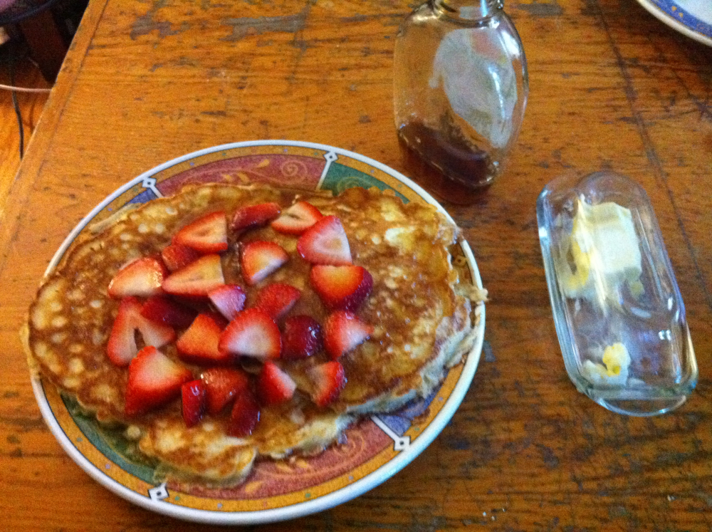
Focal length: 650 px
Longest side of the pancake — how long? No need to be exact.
0.27 metres
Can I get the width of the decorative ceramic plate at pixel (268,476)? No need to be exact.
0.23 metres
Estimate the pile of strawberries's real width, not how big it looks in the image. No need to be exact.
0.15 metres
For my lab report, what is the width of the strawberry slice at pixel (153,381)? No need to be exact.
0.04 metres
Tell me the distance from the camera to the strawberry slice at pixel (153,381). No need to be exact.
0.36 metres
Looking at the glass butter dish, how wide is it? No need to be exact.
0.08 metres
